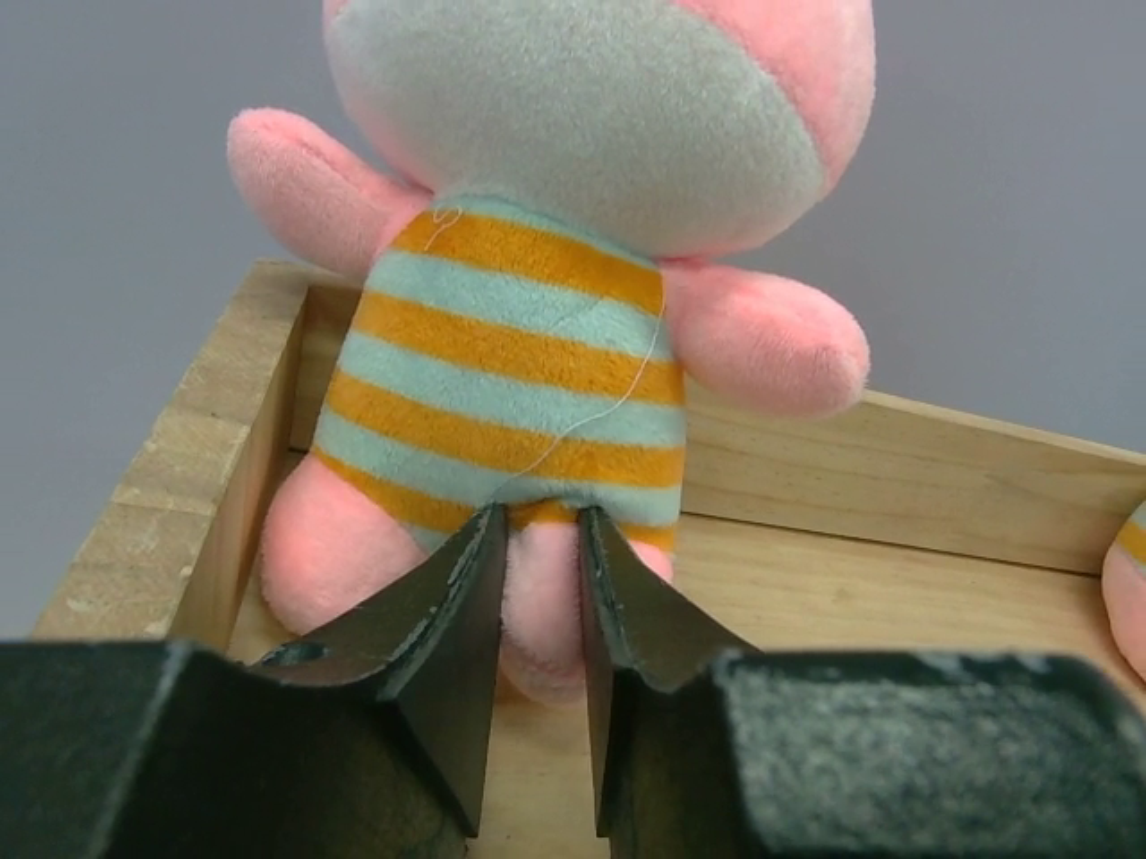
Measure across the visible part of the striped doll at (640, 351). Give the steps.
Real size ≈ 10.3 cm
Edge pixels: (341, 351), (867, 351)
Size in pixels = 867 - 341 = 526 px
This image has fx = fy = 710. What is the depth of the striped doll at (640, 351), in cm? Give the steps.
Depth = focal length × real size / size in pixels = 710 × 10.3 / 526 = 13.9 cm
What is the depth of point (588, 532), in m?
0.124
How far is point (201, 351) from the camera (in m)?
0.138
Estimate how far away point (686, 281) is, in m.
0.138
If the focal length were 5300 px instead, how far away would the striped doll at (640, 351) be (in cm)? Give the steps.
Depth = focal length × real size / size in pixels = 5300 × 10.3 / 526 = 103.8 cm
